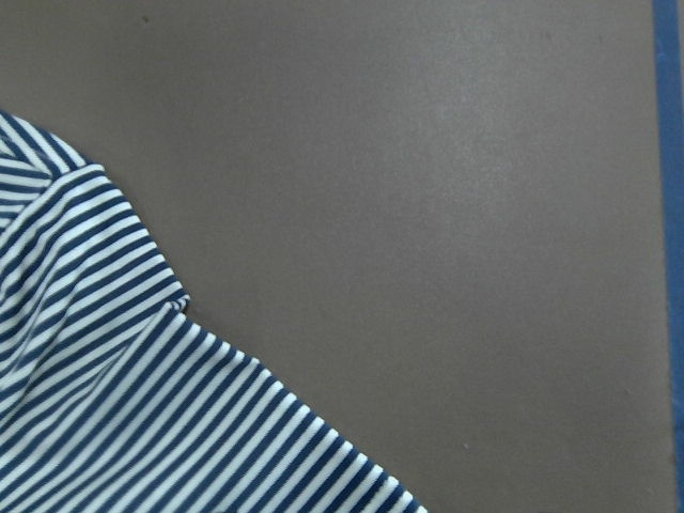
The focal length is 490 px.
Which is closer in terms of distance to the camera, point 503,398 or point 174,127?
point 503,398

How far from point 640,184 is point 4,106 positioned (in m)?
0.26

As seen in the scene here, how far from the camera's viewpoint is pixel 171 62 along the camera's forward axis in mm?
208

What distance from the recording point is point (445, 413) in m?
0.18

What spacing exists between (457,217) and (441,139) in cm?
3.3

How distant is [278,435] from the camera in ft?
0.56

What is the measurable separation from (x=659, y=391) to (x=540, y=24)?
15.3 centimetres

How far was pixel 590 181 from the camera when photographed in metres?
0.19

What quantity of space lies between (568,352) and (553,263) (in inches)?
1.30

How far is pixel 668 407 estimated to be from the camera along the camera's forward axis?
174 millimetres

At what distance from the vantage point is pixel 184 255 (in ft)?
0.63

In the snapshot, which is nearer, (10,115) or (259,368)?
(259,368)

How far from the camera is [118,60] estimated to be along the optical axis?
0.21m

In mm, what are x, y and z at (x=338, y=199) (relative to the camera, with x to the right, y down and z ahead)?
(-2, -22, 194)

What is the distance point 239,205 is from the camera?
0.638 ft

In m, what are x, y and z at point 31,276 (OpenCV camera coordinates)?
(-0.114, 0.008, 0.181)

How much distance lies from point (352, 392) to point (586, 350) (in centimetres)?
8.6

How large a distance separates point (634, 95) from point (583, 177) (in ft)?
0.14

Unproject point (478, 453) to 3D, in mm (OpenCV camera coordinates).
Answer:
(47, 70, 173)

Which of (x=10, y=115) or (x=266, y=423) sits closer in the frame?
(x=266, y=423)

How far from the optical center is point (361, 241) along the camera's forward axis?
19.0 cm
